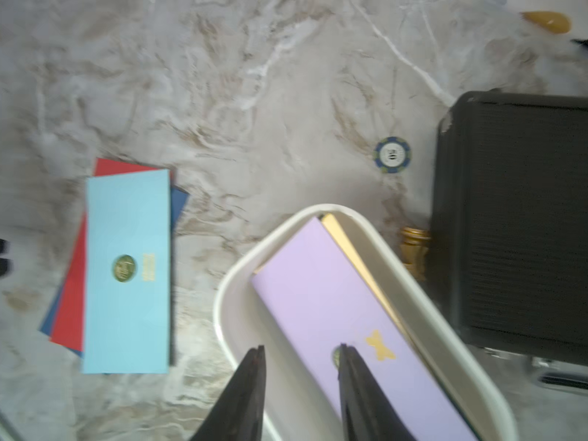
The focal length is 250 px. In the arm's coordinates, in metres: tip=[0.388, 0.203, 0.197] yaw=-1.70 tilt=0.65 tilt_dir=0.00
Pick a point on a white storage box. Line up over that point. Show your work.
White storage box: at (298, 417)
Where the gripper would land: (317, 308)
Gap right in the image ~ -0.019 m
Gap up in the image ~ -0.095 m
Image right, in the arm's axes = (cos(yaw), sin(yaw)) = (cos(-1.70), sin(-1.70)) = (-0.129, -0.992)
Image up, in the arm's axes = (-sin(yaw), cos(yaw)) = (0.992, -0.129)
Move = gap right * image right + gap up * image up = -0.019 * (-0.129, -0.992) + (-0.095) * (0.992, -0.129) = (-0.092, 0.031) m
Target = tip + move = (0.388, 0.203) + (-0.092, 0.031) = (0.296, 0.234) m
Length of the move = sqrt((-0.092)**2 + 0.031**2) = 0.097 m
Lined up before moving (within 0.02 m)? 0.097 >= 0.02, so no
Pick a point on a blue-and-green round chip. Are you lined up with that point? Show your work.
Blue-and-green round chip: at (392, 152)
Where the gripper would land: (317, 308)
Gap right in the image ~ 0.083 m
Gap up in the image ~ 0.154 m
Image right, in the arm's axes = (cos(yaw), sin(yaw)) = (cos(-1.70), sin(-1.70)) = (-0.129, -0.992)
Image up, in the arm's axes = (-sin(yaw), cos(yaw)) = (0.992, -0.129)
Move = gap right * image right + gap up * image up = 0.083 * (-0.129, -0.992) + 0.154 * (0.992, -0.129) = (0.142, -0.102) m
Target = tip + move = (0.388, 0.203) + (0.142, -0.102) = (0.530, 0.101) m
Length of the move = sqrt(0.142**2 + (-0.102)**2) = 0.175 m
Lined up (within 0.02 m)? 0.175 >= 0.02, so no
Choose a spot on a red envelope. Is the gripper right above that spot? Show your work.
Red envelope: at (66, 334)
Where the gripper would land: (317, 308)
Gap right in the image ~ -0.310 m
Gap up in the image ~ -0.045 m
Image right, in the arm's axes = (cos(yaw), sin(yaw)) = (cos(-1.70), sin(-1.70)) = (-0.129, -0.992)
Image up, in the arm's axes = (-sin(yaw), cos(yaw)) = (0.992, -0.129)
Move = gap right * image right + gap up * image up = -0.310 * (-0.129, -0.992) + (-0.045) * (0.992, -0.129) = (-0.005, 0.313) m
Target = tip + move = (0.388, 0.203) + (-0.005, 0.313) = (0.383, 0.516) m
Length of the move = sqrt((-0.005)**2 + 0.313**2) = 0.313 m
Lined up (within 0.02 m)? 0.313 >= 0.02, so no
